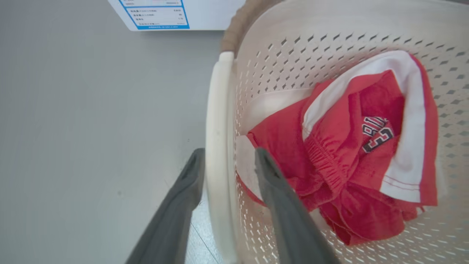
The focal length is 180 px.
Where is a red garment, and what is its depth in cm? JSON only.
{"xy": [340, 153], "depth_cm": 15.6}
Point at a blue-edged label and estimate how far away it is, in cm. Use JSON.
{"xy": [157, 14], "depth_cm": 20.7}
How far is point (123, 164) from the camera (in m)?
0.226
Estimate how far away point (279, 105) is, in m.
0.220
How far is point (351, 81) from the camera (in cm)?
16.2
